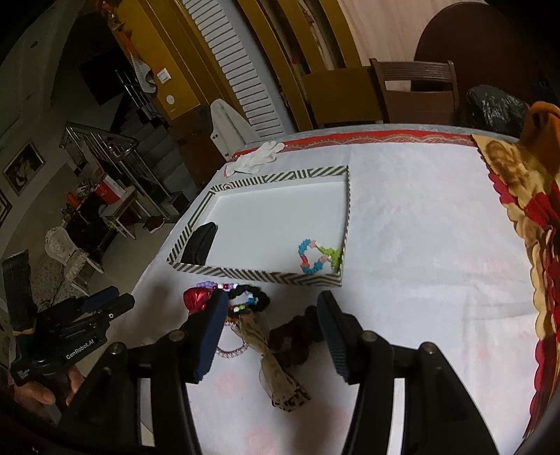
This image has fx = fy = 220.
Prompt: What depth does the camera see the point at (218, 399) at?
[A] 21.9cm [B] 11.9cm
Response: [A] 21.9cm

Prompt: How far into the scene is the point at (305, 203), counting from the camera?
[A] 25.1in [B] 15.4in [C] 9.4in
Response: [B] 15.4in

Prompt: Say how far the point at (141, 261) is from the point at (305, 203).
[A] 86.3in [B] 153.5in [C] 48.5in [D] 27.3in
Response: [A] 86.3in

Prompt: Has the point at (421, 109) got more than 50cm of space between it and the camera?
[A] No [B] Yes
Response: [B] Yes

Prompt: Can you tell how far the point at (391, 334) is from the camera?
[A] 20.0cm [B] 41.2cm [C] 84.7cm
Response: [A] 20.0cm

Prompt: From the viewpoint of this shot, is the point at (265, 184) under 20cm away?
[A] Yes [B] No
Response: [B] No

